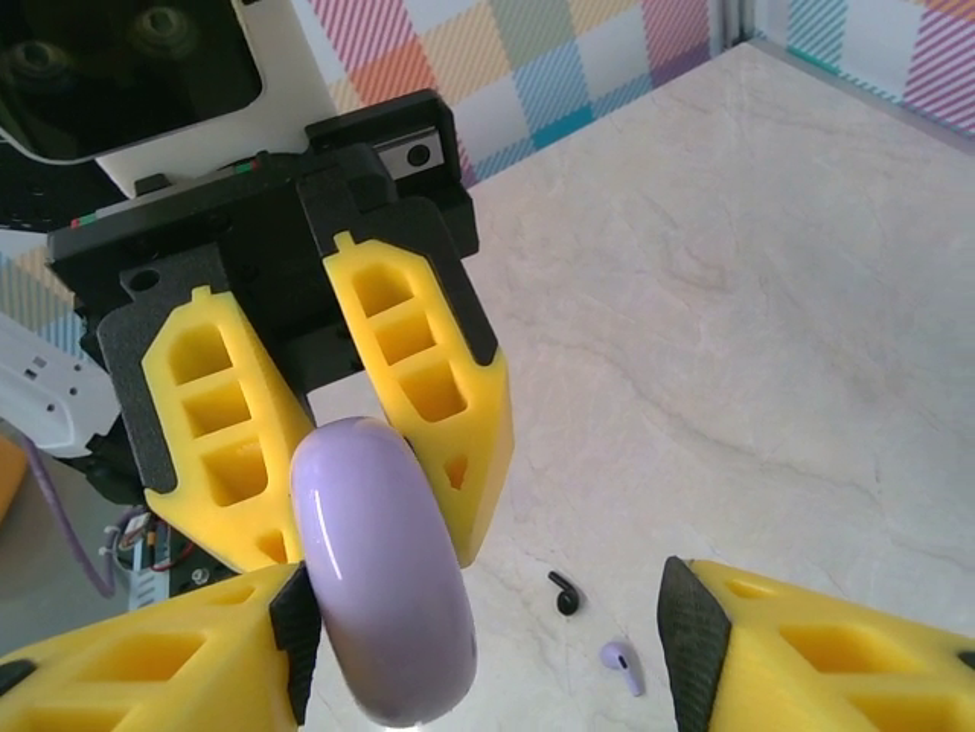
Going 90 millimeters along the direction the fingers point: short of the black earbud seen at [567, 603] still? yes
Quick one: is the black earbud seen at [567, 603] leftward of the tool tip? no
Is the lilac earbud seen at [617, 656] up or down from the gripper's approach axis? down
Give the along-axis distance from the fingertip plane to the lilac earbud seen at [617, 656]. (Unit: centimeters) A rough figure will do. 19 centimeters
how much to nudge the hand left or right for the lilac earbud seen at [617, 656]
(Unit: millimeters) right by 83 millimeters
